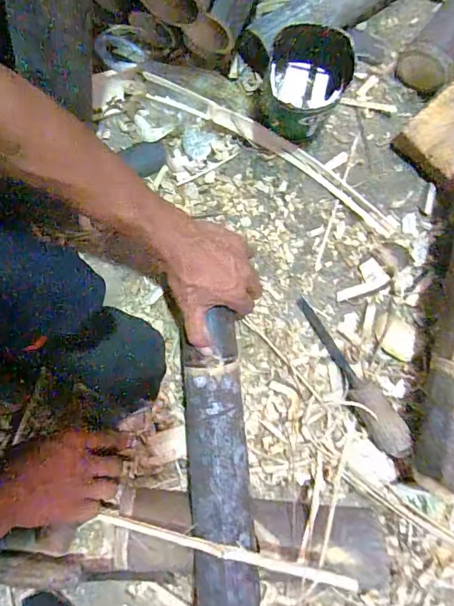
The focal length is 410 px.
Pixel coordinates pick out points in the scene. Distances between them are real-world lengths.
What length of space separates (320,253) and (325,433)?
227 mm

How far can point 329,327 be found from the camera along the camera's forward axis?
0.549m

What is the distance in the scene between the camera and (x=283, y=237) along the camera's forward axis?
0.546 metres

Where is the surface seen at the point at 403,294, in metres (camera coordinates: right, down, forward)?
(0.226, -0.015, 0.542)

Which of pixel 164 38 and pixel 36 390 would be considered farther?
pixel 164 38

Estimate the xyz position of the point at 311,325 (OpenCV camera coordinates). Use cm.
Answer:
(10.9, 2.6, 54.8)

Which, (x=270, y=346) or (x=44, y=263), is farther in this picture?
(x=270, y=346)

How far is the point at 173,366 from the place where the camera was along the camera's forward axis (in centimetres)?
54.4

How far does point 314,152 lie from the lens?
539mm

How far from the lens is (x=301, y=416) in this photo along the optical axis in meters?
0.539

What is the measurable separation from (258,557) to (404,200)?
0.448 meters

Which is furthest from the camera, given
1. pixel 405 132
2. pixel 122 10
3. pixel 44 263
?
pixel 405 132

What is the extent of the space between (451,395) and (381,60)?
1.434 ft

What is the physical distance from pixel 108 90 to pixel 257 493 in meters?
0.560

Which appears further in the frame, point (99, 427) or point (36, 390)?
point (99, 427)

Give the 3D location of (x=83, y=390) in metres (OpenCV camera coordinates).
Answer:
(-0.167, 0.098, 0.486)

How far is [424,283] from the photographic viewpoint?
545 mm

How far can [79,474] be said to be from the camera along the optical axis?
45.8cm

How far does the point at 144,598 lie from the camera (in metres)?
0.548

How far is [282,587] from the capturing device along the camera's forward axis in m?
0.544

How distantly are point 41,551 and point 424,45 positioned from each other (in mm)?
806

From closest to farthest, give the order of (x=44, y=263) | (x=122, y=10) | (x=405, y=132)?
(x=44, y=263), (x=122, y=10), (x=405, y=132)

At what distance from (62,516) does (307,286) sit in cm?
37.8
